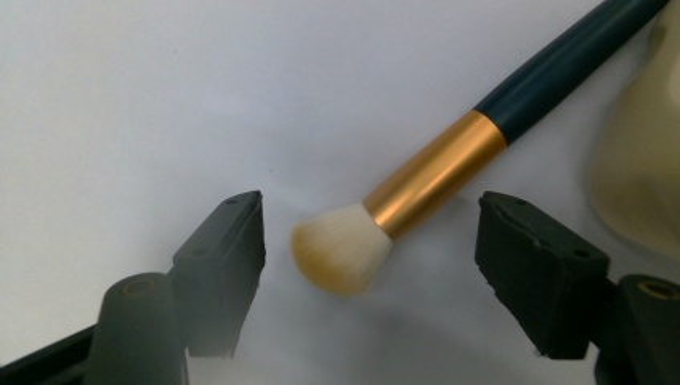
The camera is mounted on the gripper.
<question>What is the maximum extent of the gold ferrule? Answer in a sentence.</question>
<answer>I'd say 5 cm.</answer>
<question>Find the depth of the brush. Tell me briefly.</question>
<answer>About 10 cm from the camera.</answer>
